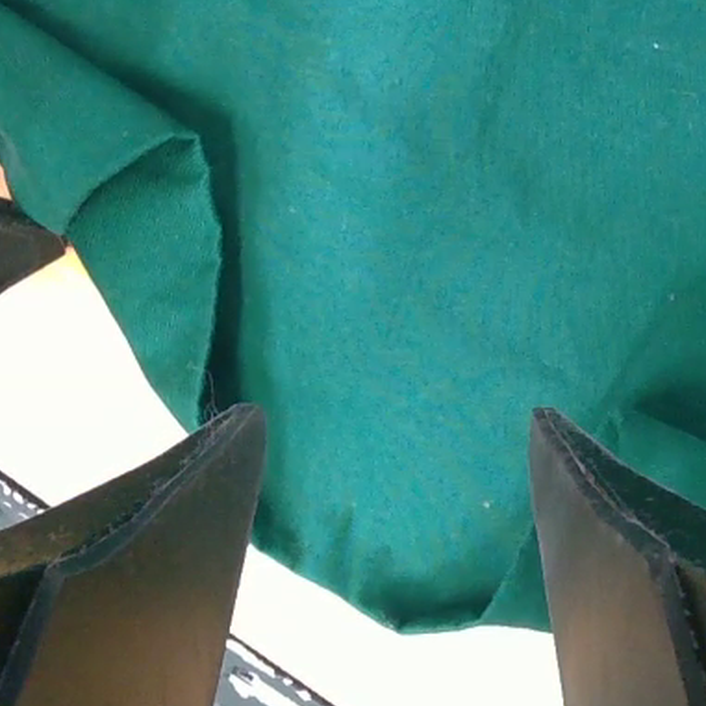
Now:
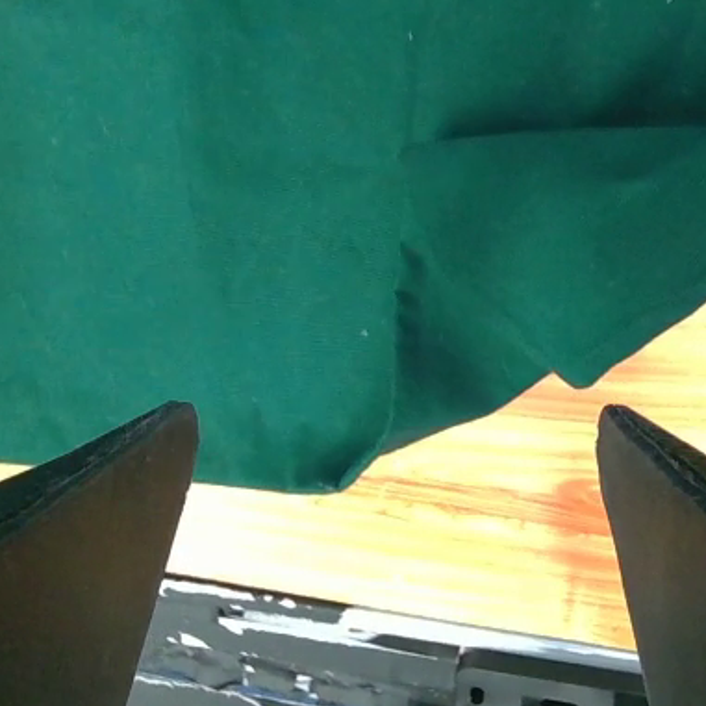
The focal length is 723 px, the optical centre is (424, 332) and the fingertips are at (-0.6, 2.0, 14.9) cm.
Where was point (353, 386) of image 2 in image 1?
[449, 540]
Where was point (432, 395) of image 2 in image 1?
[532, 597]
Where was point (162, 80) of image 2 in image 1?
[420, 214]
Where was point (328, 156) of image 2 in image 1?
[538, 350]
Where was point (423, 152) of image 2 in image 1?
[625, 403]
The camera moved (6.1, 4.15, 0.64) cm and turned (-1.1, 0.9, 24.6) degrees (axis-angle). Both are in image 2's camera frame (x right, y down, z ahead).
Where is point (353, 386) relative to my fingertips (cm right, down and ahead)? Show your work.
Same point in image 1: (449, 540)
Lens distortion: small
Without the rotation = (449, 540) rotated by (1.1, -0.9, -24.6) degrees = (519, 499)
Shift in x = 519 - 353 = 166 px
Pixels from centre = 519 - 424 = 95 px
Depth = (focal length × move right - pixels from centre × move ahead) / shift = (723 × 6.1 - 95 × 0.64) / 166 = (4410.3 - 60.8) / 166 = 4349.5 / 166 = 26.2 cm
Right of the camera = (x - centre x) × depth / focal length = (353 - 424) × 26.2 / 723 = -2.6 cm
Down from the camera = (y - centre y) × depth / focal length = (386 - 332) × 26.2 / 723 = 2.0 cm
From the fingertips = (right, down, depth) - fingertips = (-2.6, 2.0, 26.2) - (-0.6, 2.0, 14.9) = (-2.0, 0.0, 11.3) cm
Would the fingertips close on that exact spot? no
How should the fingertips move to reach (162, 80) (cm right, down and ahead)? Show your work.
Same point in image 1: (420, 214)
Lens distortion: small
Without the rotation = (420, 214) rotated by (1.1, -0.9, -24.6) degrees = (357, 215)
Shift in x = 357 - 162 = 195 px
Pixels from centre = 357 - 424 = -67 px
Depth = (focal length × move right - pixels from centre × move ahead) / shift = (723 × 6.1 - (-67) × 0.64) / 195 = (4410.3 - (-42.88)) / 195 = 4453.18 / 195 = 22.8 cm
Right of the camera = (x - centre x) × depth / focal length = (162 - 424) × 22.8 / 723 = -8.3 cm
Down from the camera = (y - centre y) × depth / focal length = (80 - 332) × 22.8 / 723 = -7.9 cm
From the fingertips = (right, down, depth) - fingertips = (-8.3, -7.9, 22.8) - (-0.6, 2.0, 14.9) = (-7.7, -9.9, 7.9) cm
Would the fingertips close on that exact spot? no
